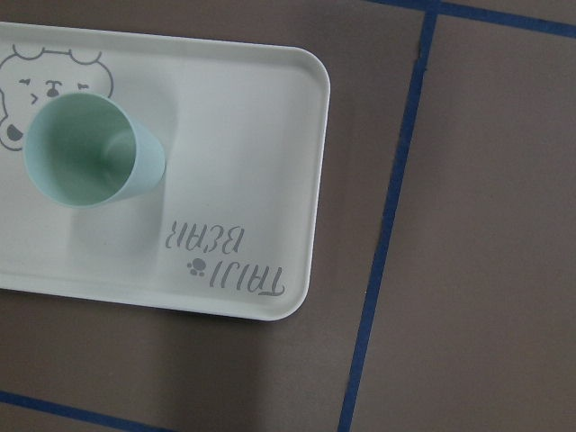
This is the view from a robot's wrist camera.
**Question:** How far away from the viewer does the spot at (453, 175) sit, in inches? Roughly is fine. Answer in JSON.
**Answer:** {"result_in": 13}

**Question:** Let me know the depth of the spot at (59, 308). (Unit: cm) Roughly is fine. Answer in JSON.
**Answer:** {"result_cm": 36}

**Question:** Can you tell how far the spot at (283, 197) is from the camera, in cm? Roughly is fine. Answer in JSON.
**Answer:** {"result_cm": 34}

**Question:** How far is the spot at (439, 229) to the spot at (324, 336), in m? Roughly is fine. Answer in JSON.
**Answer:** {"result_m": 0.13}

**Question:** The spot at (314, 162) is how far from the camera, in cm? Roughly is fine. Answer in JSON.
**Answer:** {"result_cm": 34}

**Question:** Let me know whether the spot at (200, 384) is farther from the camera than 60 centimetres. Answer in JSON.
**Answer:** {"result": false}

